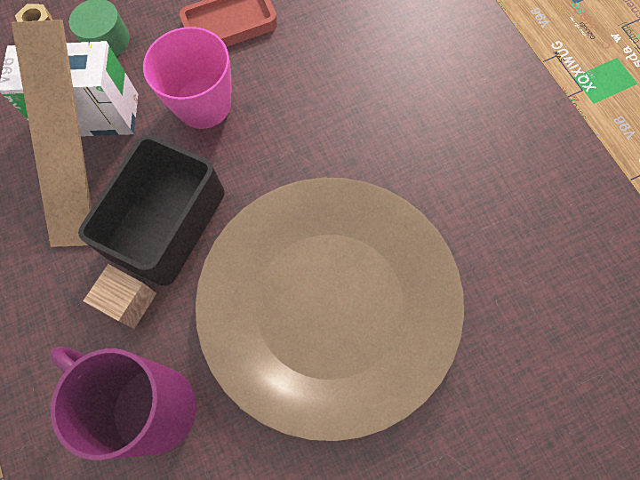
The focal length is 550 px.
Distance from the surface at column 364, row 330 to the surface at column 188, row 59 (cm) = 32
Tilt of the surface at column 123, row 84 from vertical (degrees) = 0
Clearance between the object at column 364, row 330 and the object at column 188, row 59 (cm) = 10
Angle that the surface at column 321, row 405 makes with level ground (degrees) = 26
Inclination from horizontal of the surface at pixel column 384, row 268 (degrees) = 0
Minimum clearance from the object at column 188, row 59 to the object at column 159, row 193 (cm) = 3
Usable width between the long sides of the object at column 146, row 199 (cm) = 7
